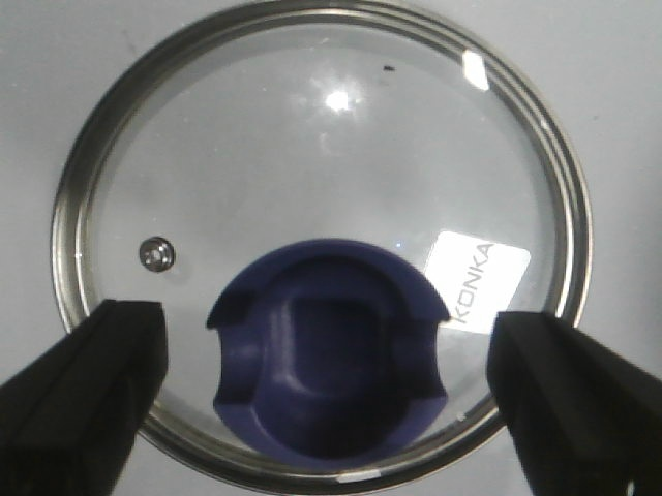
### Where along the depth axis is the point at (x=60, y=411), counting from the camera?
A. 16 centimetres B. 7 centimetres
B. 7 centimetres

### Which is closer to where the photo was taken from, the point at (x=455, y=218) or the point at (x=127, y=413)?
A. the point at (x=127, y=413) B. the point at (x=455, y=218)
A. the point at (x=127, y=413)

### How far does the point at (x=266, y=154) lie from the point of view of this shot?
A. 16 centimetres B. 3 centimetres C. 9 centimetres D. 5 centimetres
A. 16 centimetres

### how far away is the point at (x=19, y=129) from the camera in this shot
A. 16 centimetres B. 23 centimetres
A. 16 centimetres

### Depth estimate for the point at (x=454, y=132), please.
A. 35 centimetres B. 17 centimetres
B. 17 centimetres

